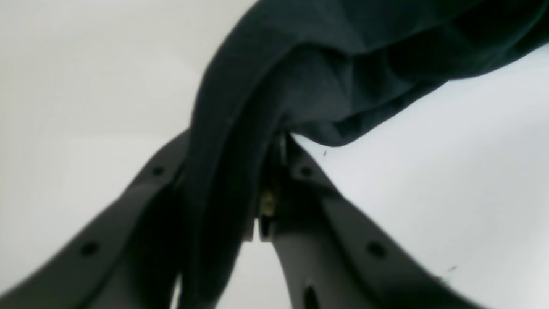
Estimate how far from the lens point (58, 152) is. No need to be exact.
approximately 16 centimetres
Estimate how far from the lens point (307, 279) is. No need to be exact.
approximately 8 centimetres
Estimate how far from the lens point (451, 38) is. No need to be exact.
approximately 19 centimetres
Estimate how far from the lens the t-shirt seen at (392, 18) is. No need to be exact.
approximately 18 centimetres
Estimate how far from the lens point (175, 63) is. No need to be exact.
approximately 17 centimetres
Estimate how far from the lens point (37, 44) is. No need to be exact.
approximately 15 centimetres
